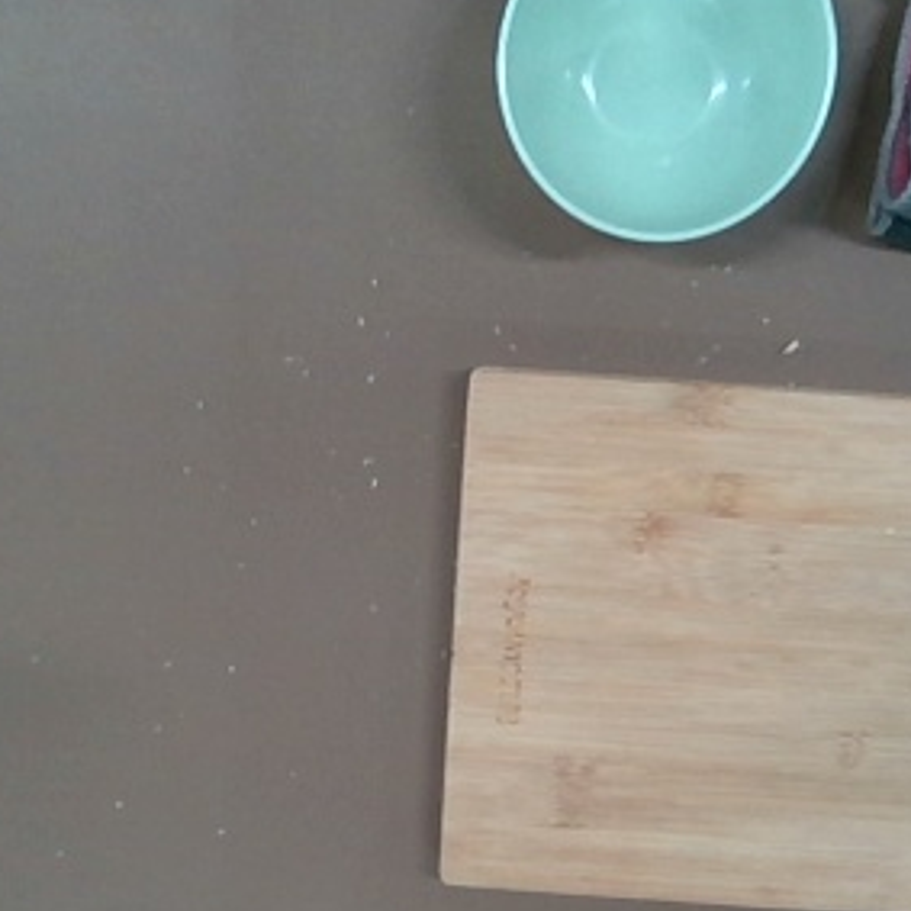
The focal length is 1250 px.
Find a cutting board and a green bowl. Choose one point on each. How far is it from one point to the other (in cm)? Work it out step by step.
Cutting board: pixel (729, 606), depth ≈ 53.5 cm
Green bowl: pixel (671, 33), depth ≈ 47.0 cm
Gap across the image ≈ 22.0 cm
Depth gap = 53.5 - 47.0 = 6.5 cm
Total distance = sqrt(gap across the image^2 + depth gap^2) = sqrt(22.0^2 + 6.5^2) = 22.9 cm
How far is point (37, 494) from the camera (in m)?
0.545
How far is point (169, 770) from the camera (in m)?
0.582
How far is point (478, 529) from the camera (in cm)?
52.9
